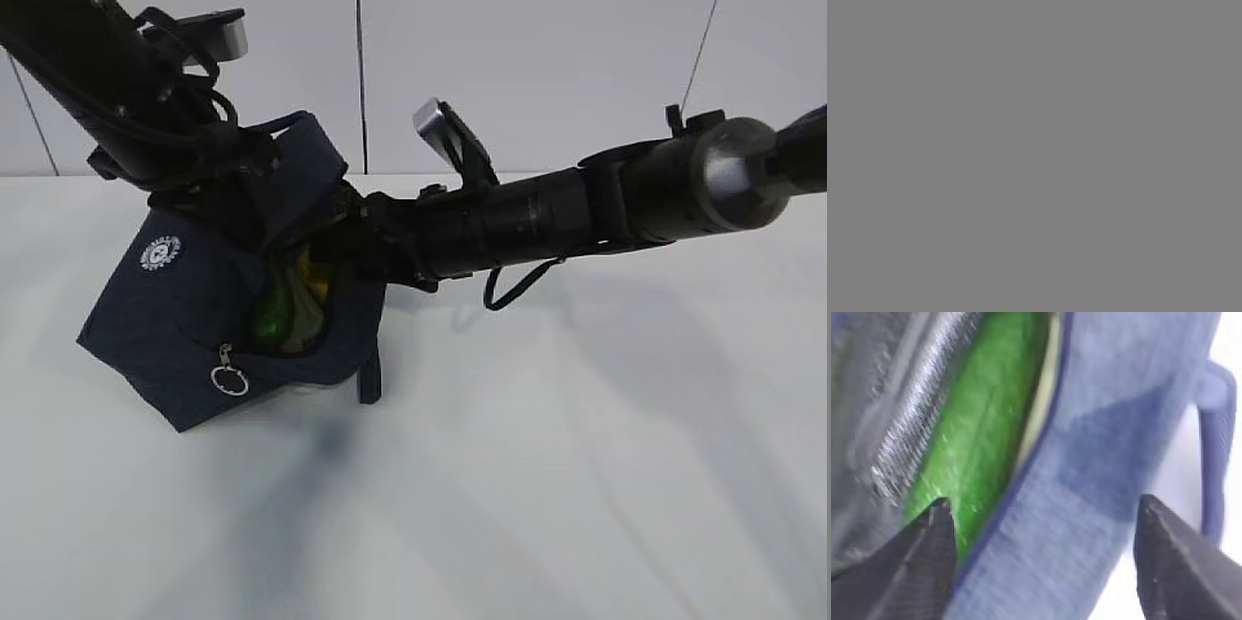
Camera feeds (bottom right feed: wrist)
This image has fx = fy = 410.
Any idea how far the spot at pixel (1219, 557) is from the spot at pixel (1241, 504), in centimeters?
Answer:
about 14.1cm
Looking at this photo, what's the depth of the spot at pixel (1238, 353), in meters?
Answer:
about 0.237m
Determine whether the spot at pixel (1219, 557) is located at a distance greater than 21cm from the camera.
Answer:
no
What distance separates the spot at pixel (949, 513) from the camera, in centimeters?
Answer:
about 11.4cm
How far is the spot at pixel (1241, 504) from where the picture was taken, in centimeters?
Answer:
about 21.1cm
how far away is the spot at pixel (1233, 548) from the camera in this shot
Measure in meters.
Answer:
about 0.208m
